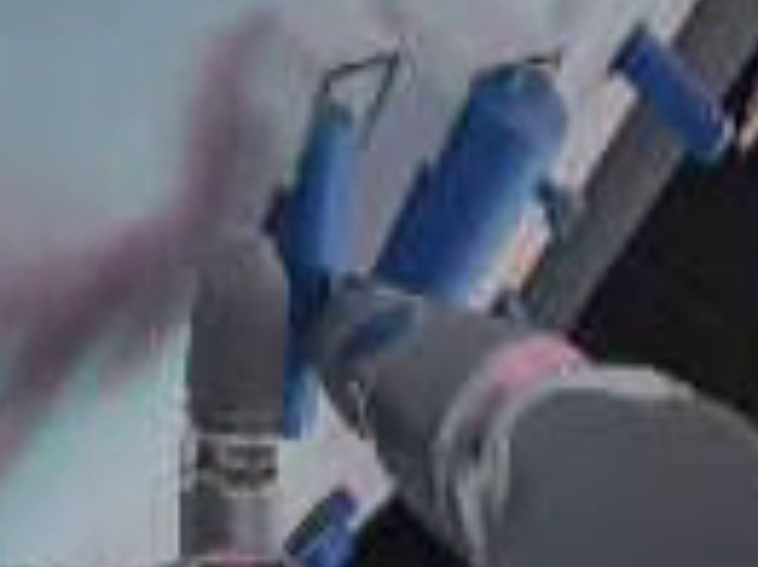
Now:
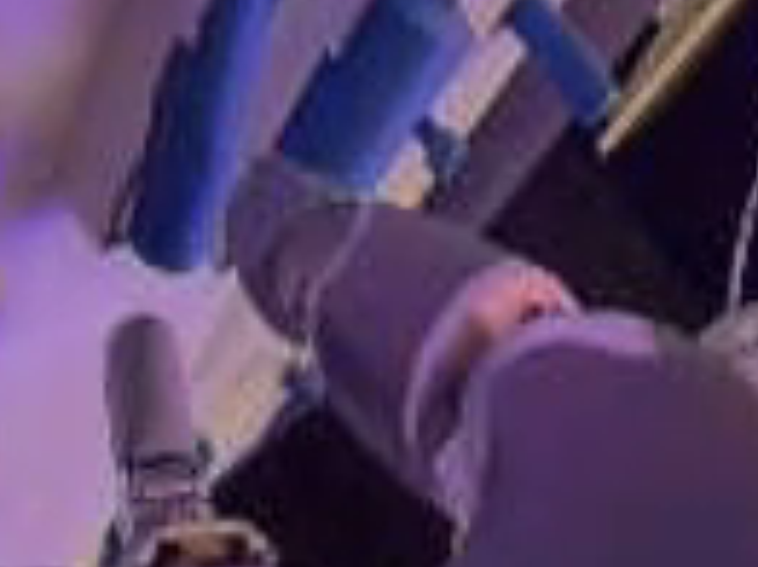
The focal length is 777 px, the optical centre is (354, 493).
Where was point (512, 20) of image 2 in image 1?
[622, 65]
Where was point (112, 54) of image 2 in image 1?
[217, 196]
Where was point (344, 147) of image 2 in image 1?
[450, 247]
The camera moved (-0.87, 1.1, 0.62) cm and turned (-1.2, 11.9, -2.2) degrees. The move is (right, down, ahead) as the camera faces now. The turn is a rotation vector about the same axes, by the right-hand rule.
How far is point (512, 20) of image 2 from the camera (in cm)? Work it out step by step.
Same point in image 1: (622, 65)
Lens distortion: too large to triangulate
Estimated depth ≈ 22.9 cm
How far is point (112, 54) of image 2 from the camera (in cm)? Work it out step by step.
Same point in image 1: (217, 196)
Lens distortion: too large to triangulate
Estimated depth ≈ 10.9 cm
